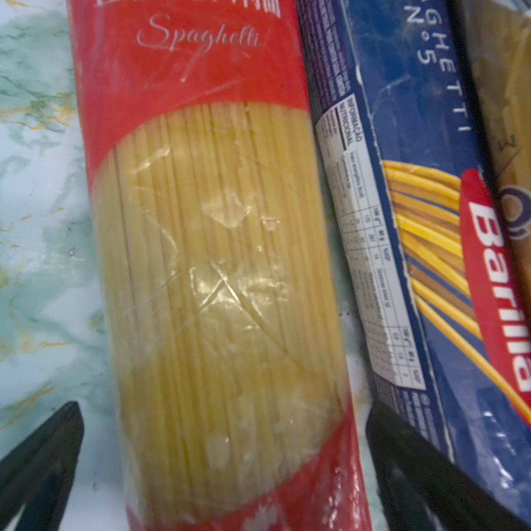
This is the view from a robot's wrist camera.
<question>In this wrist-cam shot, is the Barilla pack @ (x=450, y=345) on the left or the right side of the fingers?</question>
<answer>right</answer>
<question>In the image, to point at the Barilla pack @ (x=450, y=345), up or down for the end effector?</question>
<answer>up</answer>
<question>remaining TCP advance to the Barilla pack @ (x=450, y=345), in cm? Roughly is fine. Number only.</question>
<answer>1</answer>
